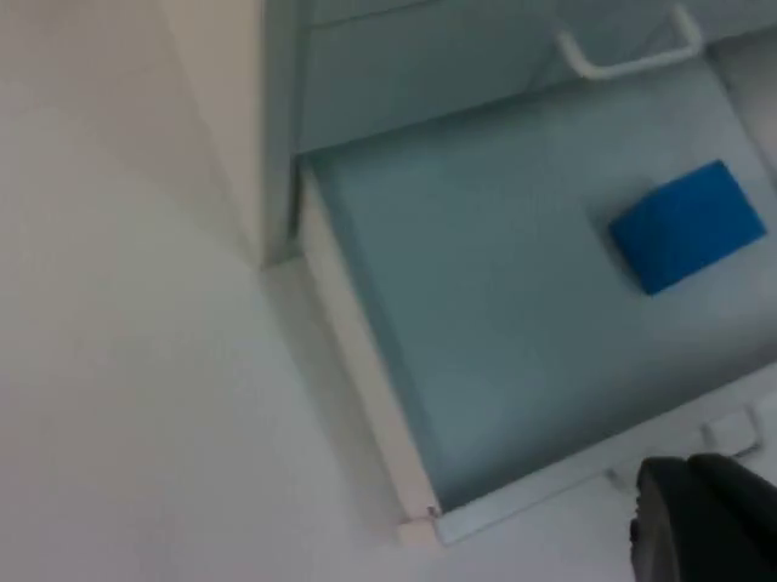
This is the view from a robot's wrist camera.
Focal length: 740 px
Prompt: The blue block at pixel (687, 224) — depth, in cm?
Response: 41.5 centimetres.

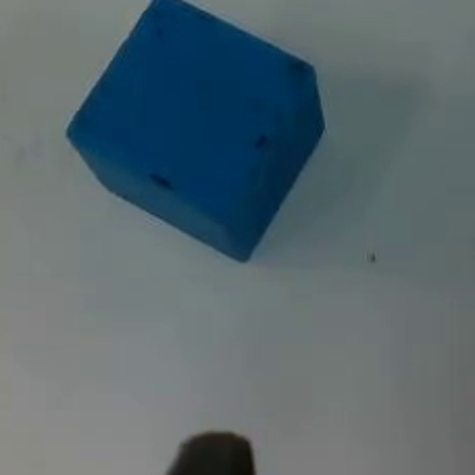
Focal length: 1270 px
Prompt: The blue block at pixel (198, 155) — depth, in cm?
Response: 33.0 centimetres.

